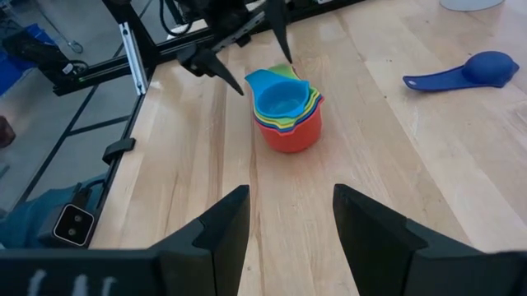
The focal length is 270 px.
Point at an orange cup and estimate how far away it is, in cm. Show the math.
Location: (290, 142)
Edges: (265, 139), (321, 121)
Apparent size = √((321 - 265)² + (139 - 121)²) = 59 px
True size ≈ 7.3 cm
Distance from the camera = focal length × true size / apparent size = 270 × 7.3 / 59 = 33.4 cm
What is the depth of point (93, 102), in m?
2.361
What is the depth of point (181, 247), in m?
0.059
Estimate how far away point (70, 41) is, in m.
3.144
